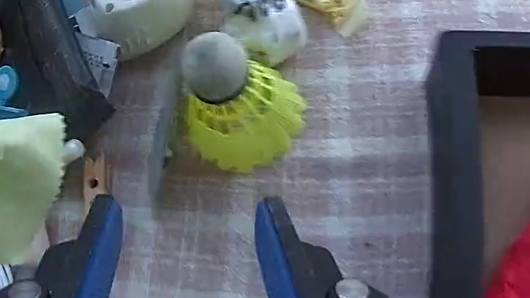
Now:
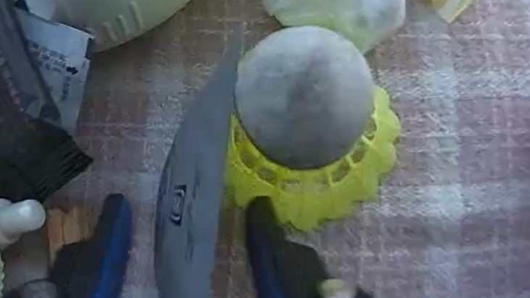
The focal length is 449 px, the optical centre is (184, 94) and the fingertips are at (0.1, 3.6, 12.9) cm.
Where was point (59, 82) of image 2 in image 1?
[99, 72]
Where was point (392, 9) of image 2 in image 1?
[295, 33]
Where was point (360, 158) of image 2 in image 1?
[263, 112]
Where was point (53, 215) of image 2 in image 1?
[87, 161]
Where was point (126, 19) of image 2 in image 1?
[139, 38]
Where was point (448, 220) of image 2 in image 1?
[341, 160]
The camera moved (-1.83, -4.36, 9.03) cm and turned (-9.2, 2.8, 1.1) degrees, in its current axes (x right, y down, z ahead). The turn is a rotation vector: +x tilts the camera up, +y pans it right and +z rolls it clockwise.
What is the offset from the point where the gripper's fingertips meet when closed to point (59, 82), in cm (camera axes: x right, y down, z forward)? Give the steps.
Match in image 1: (99, 72)
Lens distortion: small
Corrected for the turn = (99, 72) rotated by (9.2, -2.8, -1.1) degrees = (73, 0)
Parallax in y = 0 − 82 = -82 px
Pixels from centre = 0 − 94 = -94 px
Depth = (focal length × move down − pixels from centre × move ahead) / parallax = (449 × (-4.36) − (-94) × 9.03) / (-82) = (-1957.64 − (-848.82)) / (-82) = -1108.82 / (-82) = 13.5 cm
Right of the camera = (x − centre x) × depth / focal length = (59 − 184) × 13.5 / 449 = -3.8 cm
Down from the camera = (y − centre y) × depth / focal length = (82 − 94) × 13.5 / 449 = -0.4 cm
From the fingertips = (right, down, depth) − fingertips = (-3.8, -0.4, 13.5) − (0.1, 3.6, 12.9) = (-3.9, -4.0, 0.6) cm
Would the fingertips close on that exact spot? no
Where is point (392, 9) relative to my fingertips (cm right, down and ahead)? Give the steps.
Match in image 1: (295, 33)
Lens distortion: too large to triangulate
Depth ≈ 12.3 cm
Right of the camera ≈ 6.2 cm
Down from the camera ≈ -2.6 cm
From the fingertips = (right, down, depth) − fingertips = (6.2, -2.6, 12.3) − (0.1, 3.6, 12.9) = (6.1, -6.2, -0.6) cm
Would the fingertips close on that exact spot? no
